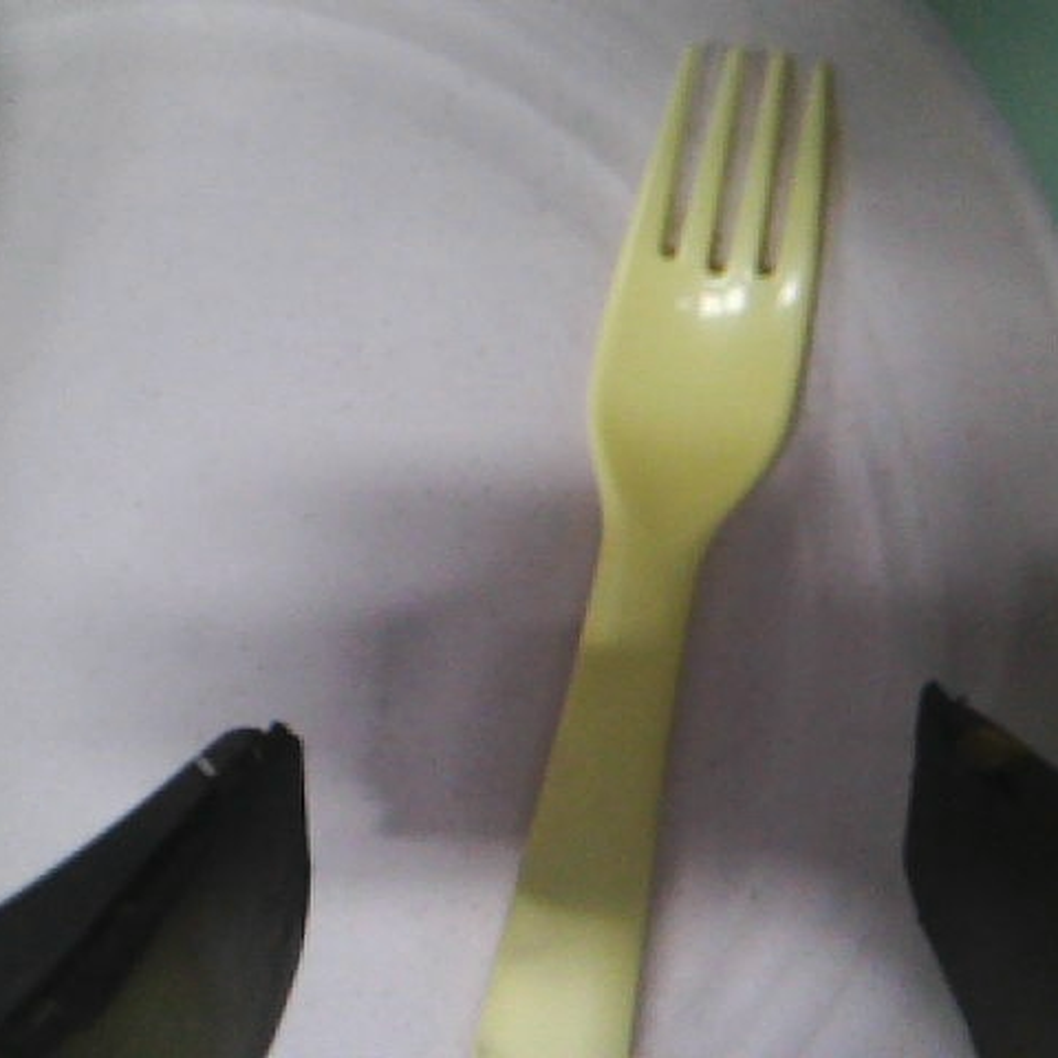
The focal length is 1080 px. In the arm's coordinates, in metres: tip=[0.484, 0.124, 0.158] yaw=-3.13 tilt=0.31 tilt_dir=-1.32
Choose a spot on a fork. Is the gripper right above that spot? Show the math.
Fork: at (706, 329)
Going straight down, the gripper lands at: (618, 746)
Offset right in the picture: about 0.013 m
Offset up in the picture: about 0.052 m
Picture right, in the arm's axes = (cos(yaw), sin(yaw)) = (cos(-3.13), sin(-3.13)) = (-1.000, -0.012)
Picture up, in the arm's axes = (-sin(yaw), cos(yaw)) = (0.012, -1.000)
Move = offset right * picture right + offset up * picture up = 0.013 * (-1.000, -0.012) + 0.052 * (0.012, -1.000) = (-0.012, -0.052) m
Target = tip + move = (0.484, 0.124) + (-0.012, -0.052) = (0.472, 0.072) m
Length of the move = sqrt((-0.012)^2 + (-0.052)^2) = 0.053 m
Lined up (within 0.02 m)? 0.053 >= 0.02, so no
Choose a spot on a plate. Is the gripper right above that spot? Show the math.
Plate: at (236, 450)
Going straight down, the gripper lands at: (618, 746)
Offset right in the picture: about -0.050 m
Offset up in the picture: about 0.039 m
Picture right, in the arm's axes = (cos(yaw), sin(yaw)) = (cos(-3.13), sin(-3.13)) = (-1.000, -0.012)
Picture up, in the arm's axes = (-sin(yaw), cos(yaw)) = (0.012, -1.000)
Move = offset right * picture right + offset up * picture up = -0.050 * (-1.000, -0.012) + 0.039 * (0.012, -1.000) = (0.050, -0.038) m
Target = tip + move = (0.484, 0.124) + (0.050, -0.038) = (0.534, 0.086) m
Length of the move = sqrt(0.050^2 + (-0.038)^2) = 0.063 m
Lined up (within 0.02 m)? 0.063 >= 0.02, so no
